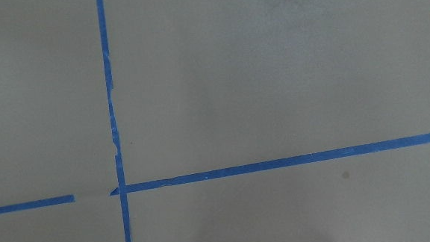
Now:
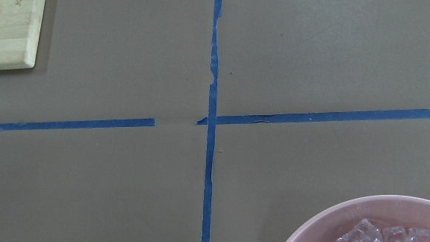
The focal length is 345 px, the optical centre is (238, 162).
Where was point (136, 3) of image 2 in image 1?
[36, 84]
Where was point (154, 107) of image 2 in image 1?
[71, 183]
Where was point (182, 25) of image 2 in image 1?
[81, 102]
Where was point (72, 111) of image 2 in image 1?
[1, 197]
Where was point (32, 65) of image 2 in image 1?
out of view
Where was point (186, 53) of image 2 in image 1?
[89, 128]
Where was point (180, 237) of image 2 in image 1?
out of view
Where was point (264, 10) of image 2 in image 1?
[150, 77]
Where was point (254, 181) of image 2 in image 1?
[168, 241]
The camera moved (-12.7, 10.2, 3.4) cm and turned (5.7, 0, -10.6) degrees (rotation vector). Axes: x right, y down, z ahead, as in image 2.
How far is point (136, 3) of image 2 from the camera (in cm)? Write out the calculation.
Match in image 1: (36, 84)
Lens distortion: small
Without the rotation = (36, 84) rotated by (-5.7, 0, 10.6) degrees = (55, 84)
Parallax in x = 55 − 136 = -81 px
Pixels from centre = 55 − 238 = -183 px
Depth = (focal length × move right − pixels from centre × move ahead) / parallax = (345 × (-12.7) − (-183) × 3.4) / (-81) = (-4381.5 − (-622.2)) / (-81) = -3759.3 / (-81) = 46.4 cm
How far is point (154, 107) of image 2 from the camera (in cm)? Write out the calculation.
Match in image 1: (71, 183)
Lens distortion: small
Without the rotation = (71, 183) rotated by (-5.7, 0, 10.6) degrees = (66, 186)
Parallax in x = 66 − 154 = -88 px
Pixels from centre = 66 − 238 = -172 px
Depth = (focal length × move right − pixels from centre × move ahead) / parallax = (345 × (-12.7) − (-172) × 3.4) / (-88) = (-4381.5 − (-584.8)) / (-88) = -3796.7 / (-88) = 43.1 cm
